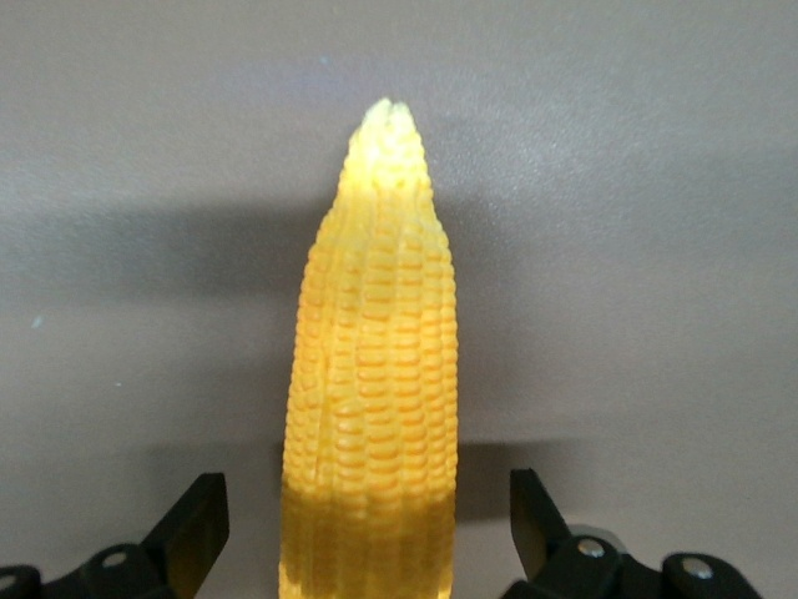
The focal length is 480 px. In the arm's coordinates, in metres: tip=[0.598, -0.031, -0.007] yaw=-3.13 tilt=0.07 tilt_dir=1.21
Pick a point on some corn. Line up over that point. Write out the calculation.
Corn: pixel (369, 456)
Where the gripper would land: (370, 477)
Gap right in the picture: about 0.004 m
Gap up in the picture: about 0.029 m
Picture right, in the arm's axes = (cos(yaw), sin(yaw)) = (cos(-3.13), sin(-3.13)) = (-1.000, -0.012)
Picture up, in the arm's axes = (-sin(yaw), cos(yaw)) = (0.012, -1.000)
Move = gap right * picture right + gap up * picture up = 0.004 * (-1.000, -0.012) + 0.029 * (0.012, -1.000) = (-0.004, -0.029) m
New position = tip + move = (0.598, -0.031) + (-0.004, -0.029) = (0.594, -0.060) m
Distance to move = sqrt((-0.004)^2 + (-0.029)^2) = 0.029 m
Lined up to begin with (within 0.02 m)? 0.029 >= 0.02, so no
